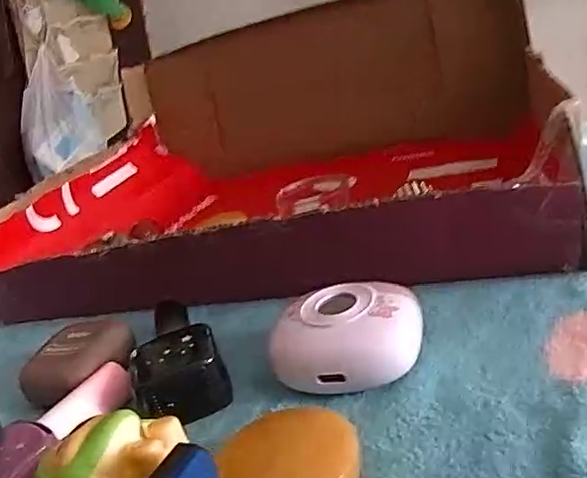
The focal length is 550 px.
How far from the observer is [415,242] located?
0.212 meters

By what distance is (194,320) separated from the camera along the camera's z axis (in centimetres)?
25.6

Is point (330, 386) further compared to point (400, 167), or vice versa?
point (400, 167)

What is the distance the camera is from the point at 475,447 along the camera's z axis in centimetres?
12.9

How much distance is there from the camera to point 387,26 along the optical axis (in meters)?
0.427

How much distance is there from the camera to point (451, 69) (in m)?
0.420

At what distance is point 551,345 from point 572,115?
83mm

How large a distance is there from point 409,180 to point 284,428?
0.272 meters

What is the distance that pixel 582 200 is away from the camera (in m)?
0.182

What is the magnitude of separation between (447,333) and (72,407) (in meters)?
0.139

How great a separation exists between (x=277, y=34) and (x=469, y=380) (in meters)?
0.382

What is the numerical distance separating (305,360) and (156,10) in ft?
5.075

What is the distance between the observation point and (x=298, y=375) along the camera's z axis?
0.556 feet

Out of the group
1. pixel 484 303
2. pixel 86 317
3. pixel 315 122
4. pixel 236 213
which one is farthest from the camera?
pixel 315 122

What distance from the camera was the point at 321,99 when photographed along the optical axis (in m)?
0.469

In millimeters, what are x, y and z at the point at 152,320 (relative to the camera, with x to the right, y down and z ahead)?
(-72, 39, 267)

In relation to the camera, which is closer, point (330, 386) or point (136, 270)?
point (330, 386)

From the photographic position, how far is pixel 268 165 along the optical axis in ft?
1.675

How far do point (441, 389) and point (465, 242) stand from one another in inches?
2.78

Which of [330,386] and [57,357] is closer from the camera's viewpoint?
[330,386]

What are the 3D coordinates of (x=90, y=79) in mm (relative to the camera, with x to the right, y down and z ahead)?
(-503, -377, 1217)

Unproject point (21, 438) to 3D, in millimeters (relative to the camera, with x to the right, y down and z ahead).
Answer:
(-96, 62, 161)

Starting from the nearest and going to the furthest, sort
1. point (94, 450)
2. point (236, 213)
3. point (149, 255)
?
point (94, 450), point (149, 255), point (236, 213)
